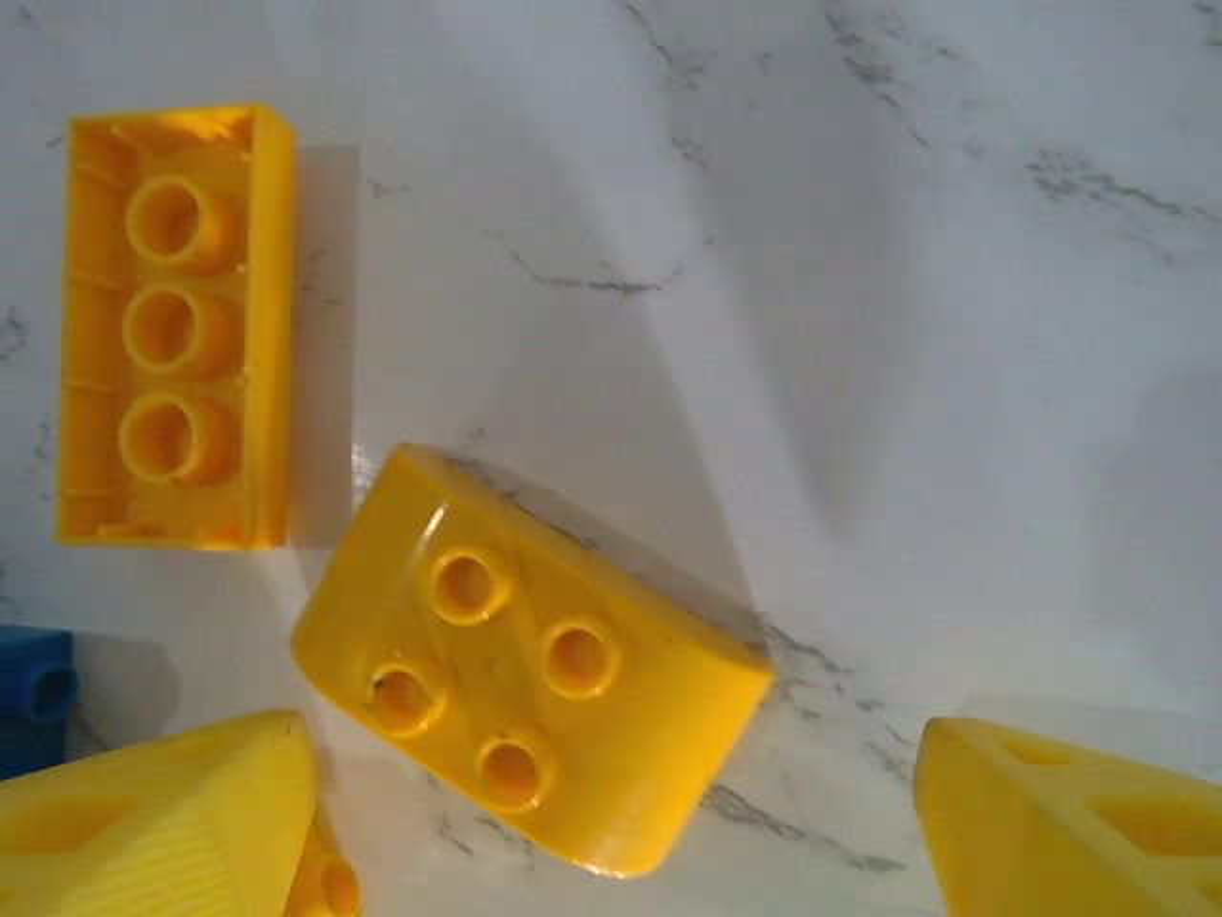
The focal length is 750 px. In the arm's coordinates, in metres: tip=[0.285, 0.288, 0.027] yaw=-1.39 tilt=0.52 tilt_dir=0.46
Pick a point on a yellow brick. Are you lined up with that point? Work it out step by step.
Yellow brick: at (569, 698)
Spot straight below the gripper: (615, 754)
Error right in the picture ≈ -0.005 m
Error up in the picture ≈ 0.008 m
Picture right, in the arm's axes = (cos(yaw), sin(yaw)) = (cos(-1.39), sin(-1.39)) = (0.180, -0.984)
Picture up, in the arm's axes = (-sin(yaw), cos(yaw)) = (0.984, 0.180)
Move = error right · picture right + error up · picture up = -0.005 · (0.180, -0.984) + 0.008 · (0.984, 0.180) = (0.007, 0.006) m
New position = tip + move = (0.285, 0.288) + (0.007, 0.006) = (0.292, 0.294) m
Length of the move = √(0.007² + 0.006²) = 0.009 m
Lined up (within 0.02 m)? 0.009 < 0.02, so yes
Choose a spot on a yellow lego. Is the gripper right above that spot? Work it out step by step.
Yellow lego: at (180, 195)
Spot straight below the gripper: (615, 754)
Error right in the picture ≈ -0.065 m
Error up in the picture ≈ 0.076 m
Picture right, in the arm's axes = (cos(yaw), sin(yaw)) = (cos(-1.39), sin(-1.39)) = (0.180, -0.984)
Picture up, in the arm's axes = (-sin(yaw), cos(yaw)) = (0.984, 0.180)
Move = error right · picture right + error up · picture up = -0.065 · (0.180, -0.984) + 0.076 · (0.984, 0.180) = (0.063, 0.078) m
New position = tip + move = (0.285, 0.288) + (0.063, 0.078) = (0.348, 0.366) m
Length of the move = √(0.063² + 0.078²) = 0.100 m
Lined up (within 0.02 m)? 0.100 ≥ 0.02, so no
